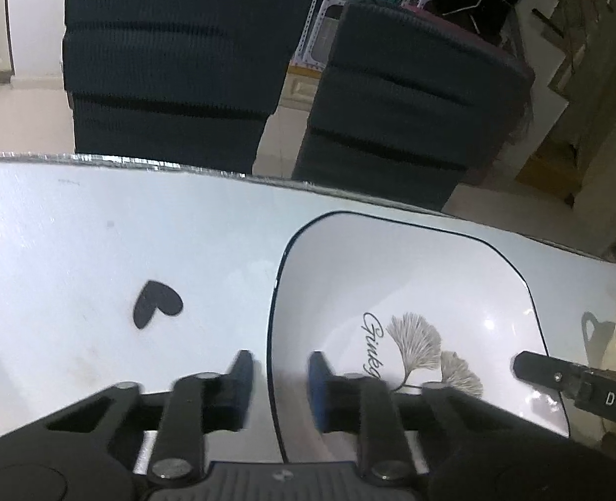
The z-distance from the camera to the glossy white table at (83, 234) is 7.9 inches.
From the look of it, the white square plate at (407, 279) is 9.1 inches from the camera.
The camera is separated from the black heart sticker at (156, 304) by 7.5 inches.
Going straight from the glossy white table at (83, 234) to the black heart sticker at (156, 304) covers 2.7 inches.
The range from the camera to the surface at (92, 263) is 7.5 inches.
A string stretched from the white square plate at (407, 279) to the surface at (92, 263) would measure 7.6 inches.
The scene depth at the surface at (348, 260) is 8.3 inches.
Out of the surface at (571, 152) and the surface at (239, 58), closest to the camera is the surface at (239, 58).
